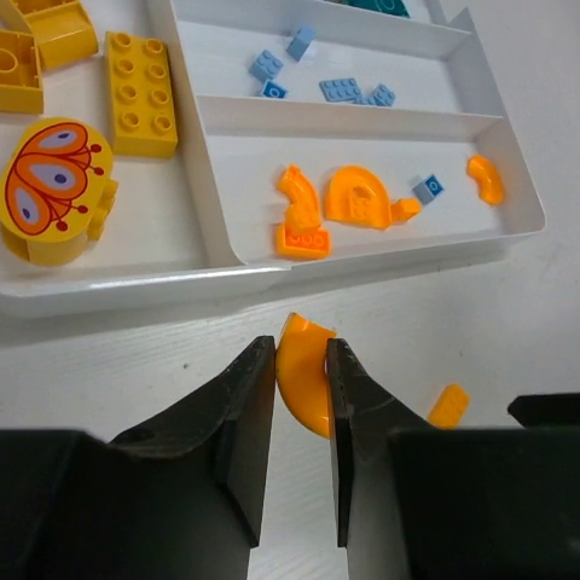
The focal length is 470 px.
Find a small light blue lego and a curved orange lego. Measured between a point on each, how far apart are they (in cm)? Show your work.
Small light blue lego: pixel (306, 35), depth ≈ 32.2 cm
Curved orange lego: pixel (481, 168), depth ≈ 39.0 cm
Gap across the image ≈ 16.0 cm
Depth gap = 39.0 - 32.2 = 6.8 cm
Straight-line distance = √(gap across the image² + depth gap²) = √(16.0² + 6.8²) = 17.4 cm
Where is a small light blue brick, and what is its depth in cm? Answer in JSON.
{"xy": [341, 90], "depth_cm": 34.2}
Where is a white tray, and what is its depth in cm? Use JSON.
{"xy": [187, 236], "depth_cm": 26.2}
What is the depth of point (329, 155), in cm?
32.5
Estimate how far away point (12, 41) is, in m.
0.225
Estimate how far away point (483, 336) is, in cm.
35.4
